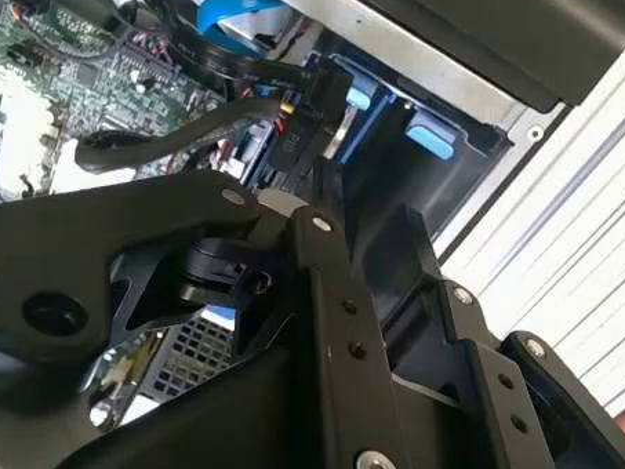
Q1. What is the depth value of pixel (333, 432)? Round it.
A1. 3in

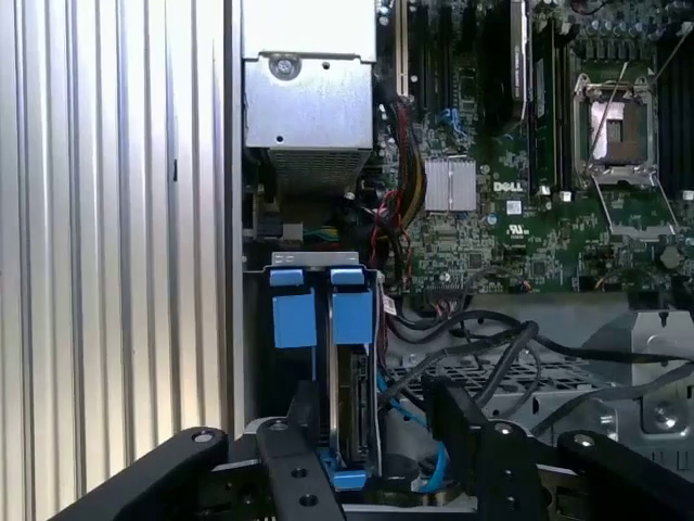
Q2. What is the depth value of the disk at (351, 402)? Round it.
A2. 9in

